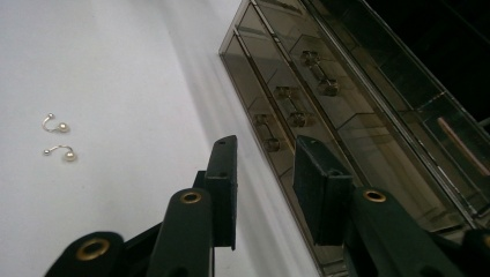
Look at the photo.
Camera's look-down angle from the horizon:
46 degrees
